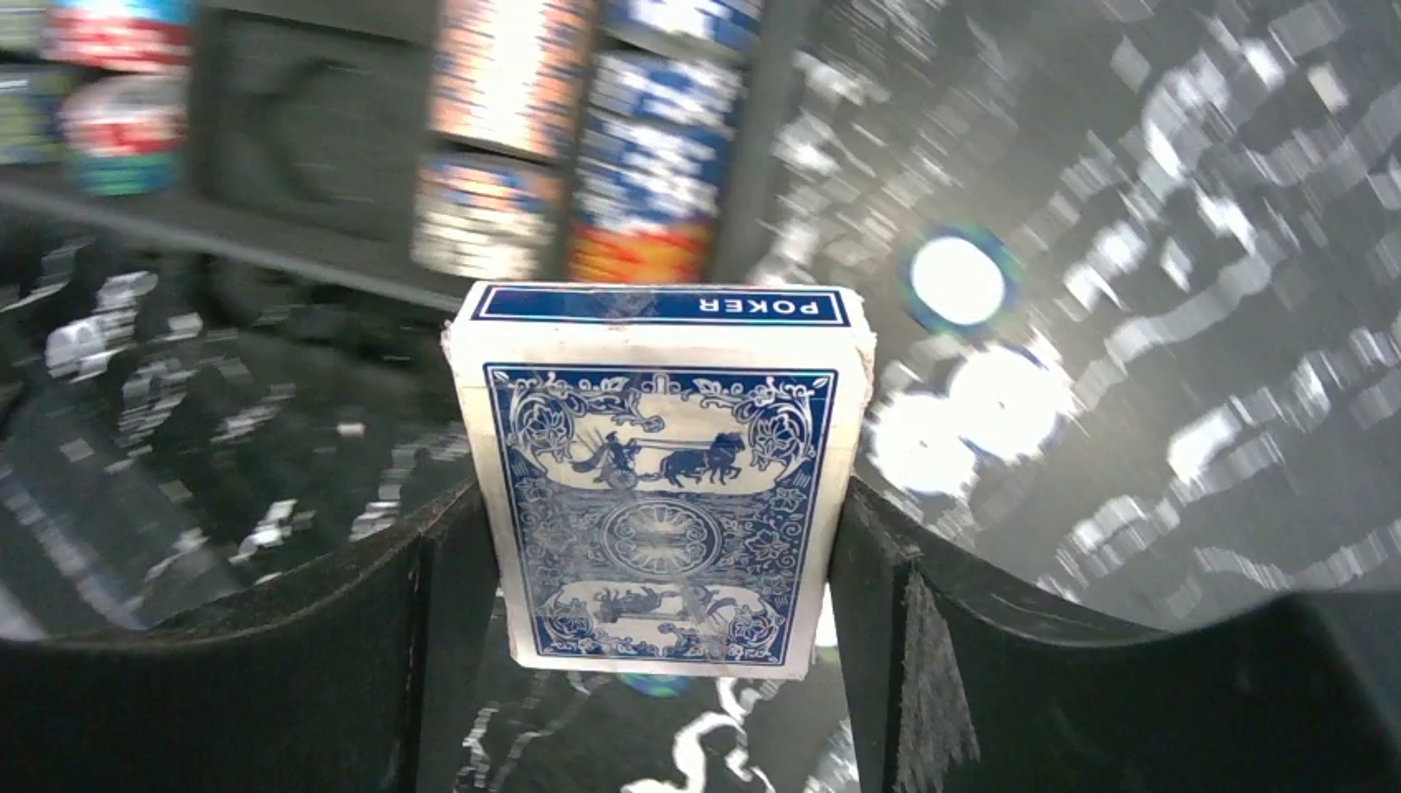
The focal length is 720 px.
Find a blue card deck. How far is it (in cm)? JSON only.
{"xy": [663, 400], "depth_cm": 11.3}
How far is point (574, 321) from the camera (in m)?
0.108
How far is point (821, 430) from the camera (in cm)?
11.6
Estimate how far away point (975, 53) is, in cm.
24.9
